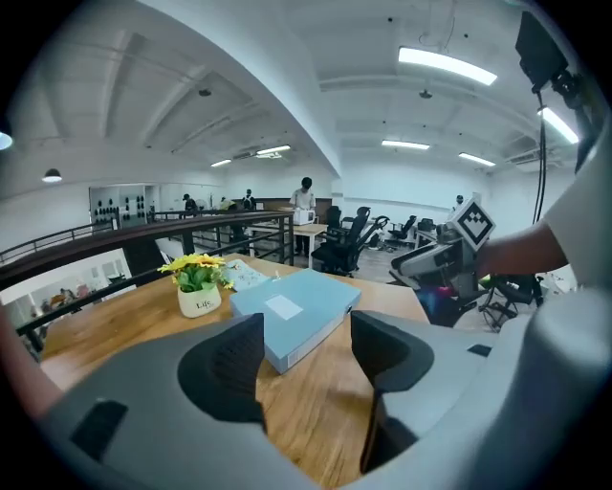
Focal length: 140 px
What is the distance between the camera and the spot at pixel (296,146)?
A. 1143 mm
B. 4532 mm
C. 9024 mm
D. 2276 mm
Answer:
B. 4532 mm
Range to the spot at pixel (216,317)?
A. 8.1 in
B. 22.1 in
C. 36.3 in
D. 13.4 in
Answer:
D. 13.4 in
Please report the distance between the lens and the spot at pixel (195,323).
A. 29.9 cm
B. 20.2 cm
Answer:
A. 29.9 cm
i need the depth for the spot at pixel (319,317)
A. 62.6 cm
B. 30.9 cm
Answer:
B. 30.9 cm
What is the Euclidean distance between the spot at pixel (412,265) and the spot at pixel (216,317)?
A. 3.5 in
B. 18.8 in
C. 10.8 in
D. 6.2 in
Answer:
B. 18.8 in
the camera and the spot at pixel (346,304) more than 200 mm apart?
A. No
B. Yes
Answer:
B. Yes
